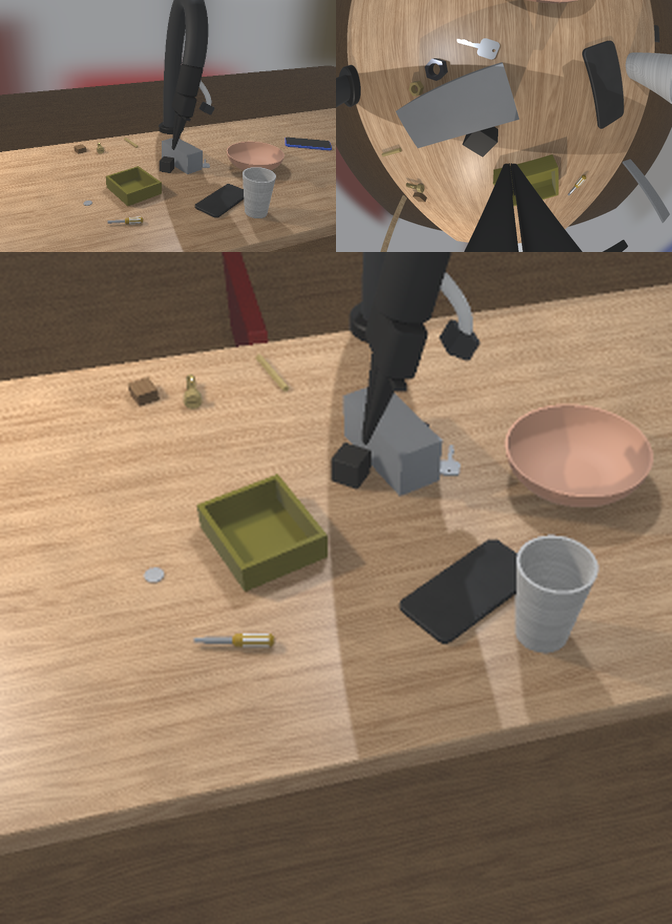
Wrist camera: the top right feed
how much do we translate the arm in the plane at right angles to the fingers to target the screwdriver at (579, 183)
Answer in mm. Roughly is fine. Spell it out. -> right one hundred seventy-eight millimetres, then down one hundred thirty-four millimetres
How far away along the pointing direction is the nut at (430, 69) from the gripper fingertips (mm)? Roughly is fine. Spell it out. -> forty-nine millimetres
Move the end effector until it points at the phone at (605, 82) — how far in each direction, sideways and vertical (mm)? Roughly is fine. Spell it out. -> right one hundred forty-nine millimetres, then up ninety-four millimetres
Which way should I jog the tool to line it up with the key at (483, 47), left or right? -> left
